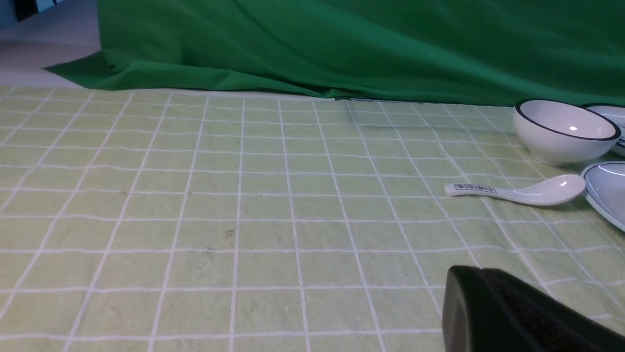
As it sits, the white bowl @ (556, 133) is 51 mm tall.
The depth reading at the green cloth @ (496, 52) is 642 mm.
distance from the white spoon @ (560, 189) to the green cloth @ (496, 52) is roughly 284 mm
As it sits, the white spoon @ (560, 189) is 26 mm tall.
